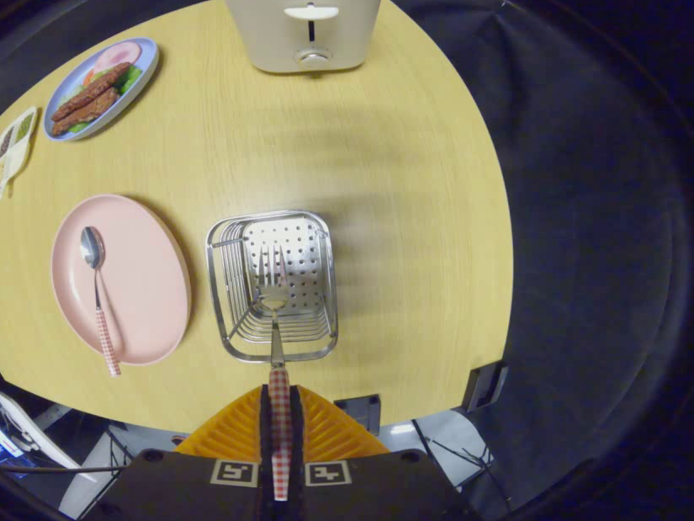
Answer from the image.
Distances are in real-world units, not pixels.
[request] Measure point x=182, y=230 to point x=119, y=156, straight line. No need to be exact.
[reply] Roughly 0.14 m.
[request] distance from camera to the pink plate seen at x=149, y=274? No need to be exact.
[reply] Roughly 0.22 m.
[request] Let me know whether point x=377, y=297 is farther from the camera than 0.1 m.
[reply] Yes.
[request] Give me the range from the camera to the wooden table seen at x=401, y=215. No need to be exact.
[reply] Roughly 0.26 m.
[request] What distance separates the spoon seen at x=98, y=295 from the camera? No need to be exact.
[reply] Roughly 0.20 m.
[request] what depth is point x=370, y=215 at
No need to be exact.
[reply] Roughly 0.26 m.
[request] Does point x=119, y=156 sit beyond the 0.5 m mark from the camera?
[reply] No.
